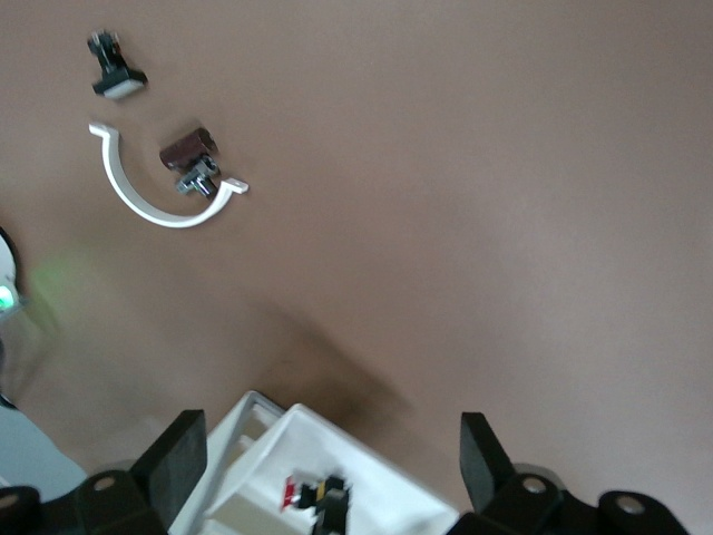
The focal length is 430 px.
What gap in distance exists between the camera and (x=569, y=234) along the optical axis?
52.9 cm

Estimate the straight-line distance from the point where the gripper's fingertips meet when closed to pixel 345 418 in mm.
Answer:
553

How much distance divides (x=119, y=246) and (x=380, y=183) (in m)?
0.376

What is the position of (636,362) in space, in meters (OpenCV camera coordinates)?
(0.384, 0.126, 0.594)

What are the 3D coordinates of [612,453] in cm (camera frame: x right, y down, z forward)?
(39.2, 28.1, 66.4)

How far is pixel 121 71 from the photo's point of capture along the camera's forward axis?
1.576ft

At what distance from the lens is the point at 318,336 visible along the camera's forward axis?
2.064 ft

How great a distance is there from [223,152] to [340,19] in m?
0.204

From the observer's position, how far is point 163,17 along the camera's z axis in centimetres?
47.5

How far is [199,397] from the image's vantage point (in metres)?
0.701

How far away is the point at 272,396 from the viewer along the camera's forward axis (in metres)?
0.685

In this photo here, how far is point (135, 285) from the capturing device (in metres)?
0.624

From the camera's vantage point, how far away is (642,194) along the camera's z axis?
500 millimetres

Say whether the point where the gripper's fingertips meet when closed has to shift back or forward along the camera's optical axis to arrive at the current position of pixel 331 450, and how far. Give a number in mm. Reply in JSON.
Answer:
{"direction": "forward", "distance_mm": 348}

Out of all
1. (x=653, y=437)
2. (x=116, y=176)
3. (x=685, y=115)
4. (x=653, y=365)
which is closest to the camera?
(x=685, y=115)

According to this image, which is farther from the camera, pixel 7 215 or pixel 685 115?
pixel 7 215

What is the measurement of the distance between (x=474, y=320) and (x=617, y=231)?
0.682 ft

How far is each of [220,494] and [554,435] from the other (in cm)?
49.1

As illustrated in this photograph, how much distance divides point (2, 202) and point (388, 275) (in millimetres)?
539

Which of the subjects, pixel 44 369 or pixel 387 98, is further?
pixel 44 369

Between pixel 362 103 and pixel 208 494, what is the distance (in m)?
0.491

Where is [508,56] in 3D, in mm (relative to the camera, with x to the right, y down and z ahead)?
(158, -230, 456)

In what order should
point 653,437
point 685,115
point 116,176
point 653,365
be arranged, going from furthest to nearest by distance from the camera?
1. point 653,437
2. point 653,365
3. point 116,176
4. point 685,115

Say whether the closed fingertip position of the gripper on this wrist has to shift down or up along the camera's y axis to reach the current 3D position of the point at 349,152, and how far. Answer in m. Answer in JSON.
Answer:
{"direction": "up", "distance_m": 0.206}

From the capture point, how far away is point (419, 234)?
1.800 feet

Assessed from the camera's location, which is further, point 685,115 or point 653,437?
point 653,437

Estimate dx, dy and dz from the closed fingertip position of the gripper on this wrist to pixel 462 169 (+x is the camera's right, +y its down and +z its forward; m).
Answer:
(0.132, -0.183, 0.346)
